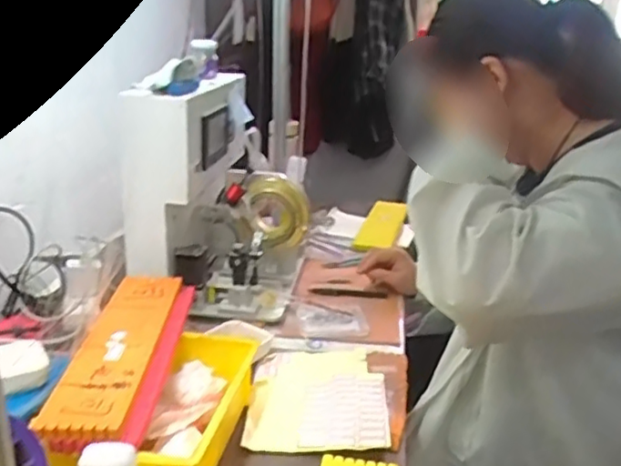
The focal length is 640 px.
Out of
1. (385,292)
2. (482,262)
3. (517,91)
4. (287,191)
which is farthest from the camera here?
(385,292)

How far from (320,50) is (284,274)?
174.1 centimetres

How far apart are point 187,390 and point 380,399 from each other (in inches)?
9.28

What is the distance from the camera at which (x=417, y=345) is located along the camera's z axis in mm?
1121

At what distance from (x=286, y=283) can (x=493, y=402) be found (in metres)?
0.39

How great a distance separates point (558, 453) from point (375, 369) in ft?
0.82

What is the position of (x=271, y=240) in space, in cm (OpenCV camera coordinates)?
(-6.1, 1.2, 100.5)

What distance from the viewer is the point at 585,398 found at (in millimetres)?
801

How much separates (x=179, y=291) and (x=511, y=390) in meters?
0.45

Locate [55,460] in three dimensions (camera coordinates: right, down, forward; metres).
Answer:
(-0.234, 0.209, 0.585)

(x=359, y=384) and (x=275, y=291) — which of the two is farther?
(x=275, y=291)

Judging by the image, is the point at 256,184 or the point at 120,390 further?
the point at 256,184

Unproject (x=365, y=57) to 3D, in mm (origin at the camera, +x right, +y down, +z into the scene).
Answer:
(215, -683, 2489)

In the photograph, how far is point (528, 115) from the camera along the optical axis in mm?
805

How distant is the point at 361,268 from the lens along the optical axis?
1121 millimetres

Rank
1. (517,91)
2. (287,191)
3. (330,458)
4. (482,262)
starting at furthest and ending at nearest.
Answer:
(287,191)
(517,91)
(330,458)
(482,262)

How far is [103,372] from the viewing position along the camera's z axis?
672mm

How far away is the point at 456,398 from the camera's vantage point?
817 mm

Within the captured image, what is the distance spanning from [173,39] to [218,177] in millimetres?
461

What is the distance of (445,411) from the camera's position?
0.82m

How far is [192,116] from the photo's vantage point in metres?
0.90

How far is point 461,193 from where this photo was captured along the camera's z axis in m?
0.63
